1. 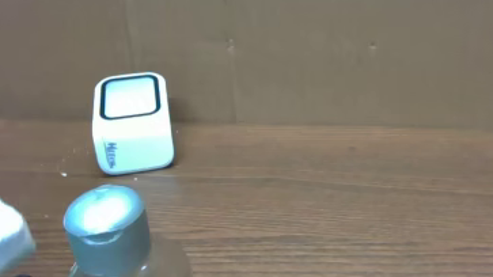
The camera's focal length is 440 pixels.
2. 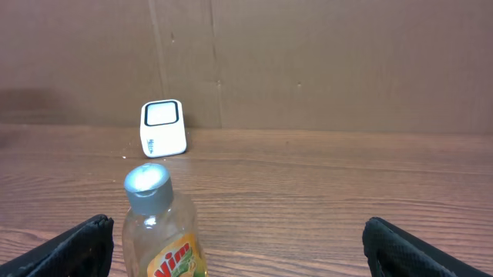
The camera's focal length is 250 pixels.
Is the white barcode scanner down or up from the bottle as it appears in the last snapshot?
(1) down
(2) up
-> 2
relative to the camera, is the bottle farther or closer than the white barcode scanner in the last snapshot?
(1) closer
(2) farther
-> 1
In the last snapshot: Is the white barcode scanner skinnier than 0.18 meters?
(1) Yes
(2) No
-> 1
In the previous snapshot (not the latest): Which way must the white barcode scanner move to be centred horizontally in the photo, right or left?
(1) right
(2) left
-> 1
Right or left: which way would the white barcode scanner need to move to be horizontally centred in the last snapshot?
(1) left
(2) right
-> 2
